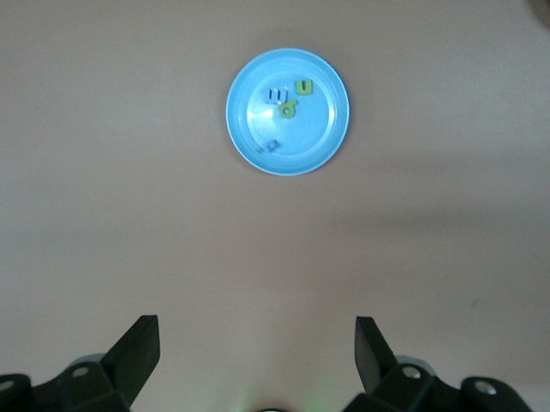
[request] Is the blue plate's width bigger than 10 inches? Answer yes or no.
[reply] no
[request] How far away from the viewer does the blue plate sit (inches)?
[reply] 21.7 inches
